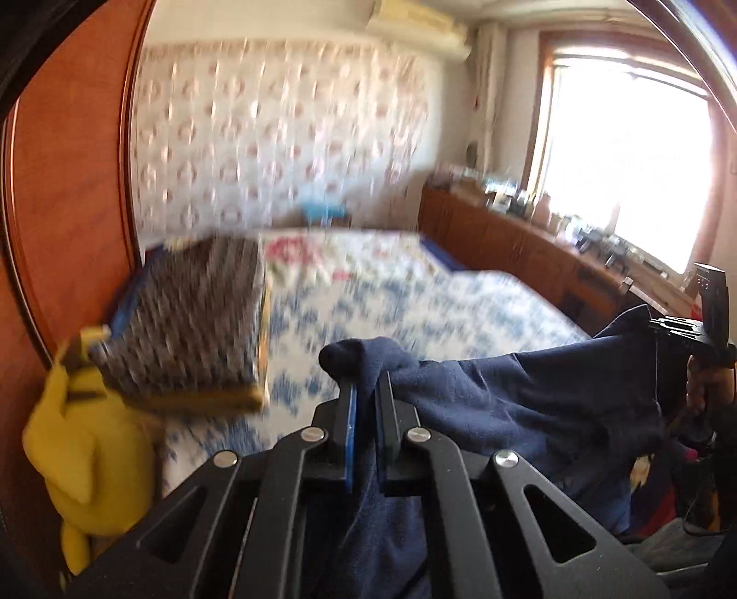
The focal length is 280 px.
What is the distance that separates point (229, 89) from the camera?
1.311 meters

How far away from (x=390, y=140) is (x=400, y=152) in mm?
130

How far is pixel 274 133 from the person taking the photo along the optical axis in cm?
163.1

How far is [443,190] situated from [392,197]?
421 mm

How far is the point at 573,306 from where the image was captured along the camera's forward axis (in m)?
1.196

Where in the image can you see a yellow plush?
(88, 452)

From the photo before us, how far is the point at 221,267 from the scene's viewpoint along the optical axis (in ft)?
1.131

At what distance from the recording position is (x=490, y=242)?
169.1cm

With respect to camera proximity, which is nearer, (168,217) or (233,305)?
(233,305)

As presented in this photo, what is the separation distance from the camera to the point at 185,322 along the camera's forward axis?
0.255 m

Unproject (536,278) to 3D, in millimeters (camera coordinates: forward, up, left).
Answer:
(1398, 161, -969)

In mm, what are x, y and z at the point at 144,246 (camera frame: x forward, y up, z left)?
(1639, 459, 1695)

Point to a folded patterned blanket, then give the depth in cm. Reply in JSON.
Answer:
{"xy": [194, 323], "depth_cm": 25.5}

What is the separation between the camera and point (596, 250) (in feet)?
3.854

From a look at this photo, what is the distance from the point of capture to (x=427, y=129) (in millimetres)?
1971

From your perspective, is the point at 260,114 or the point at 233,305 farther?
the point at 260,114

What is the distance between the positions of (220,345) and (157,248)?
4.057ft

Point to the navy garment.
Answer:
(530, 406)

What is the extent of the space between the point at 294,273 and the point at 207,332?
84.5 cm
